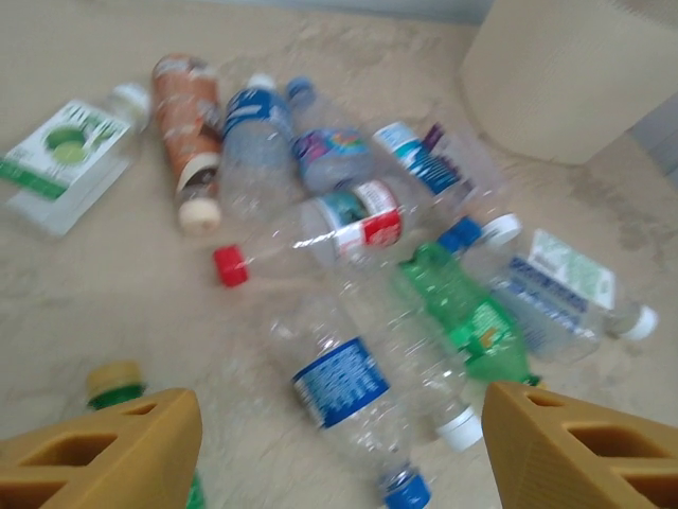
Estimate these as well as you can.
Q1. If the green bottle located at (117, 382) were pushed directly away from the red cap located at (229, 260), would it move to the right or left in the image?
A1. Left.

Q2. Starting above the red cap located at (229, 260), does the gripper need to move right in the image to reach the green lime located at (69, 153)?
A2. No.

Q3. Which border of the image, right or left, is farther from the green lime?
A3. Right.

